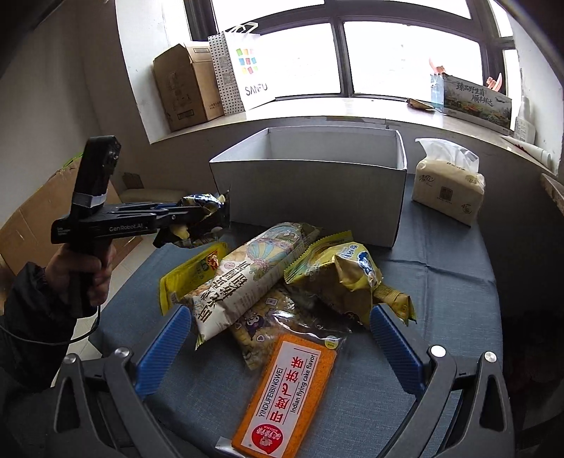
- Depth reading at the orange cake pack?
- about 15.3 cm
- Hey, how wide's the long white snack bag seen at (243, 278)?
- about 5.6 cm
- How far does the long white snack bag seen at (243, 278) lie from the point of view of this shot?
- about 20.4 cm
- Which of the yellow-green bag seen at (338, 275) and the box is at the greater distance from the camera?
- the box
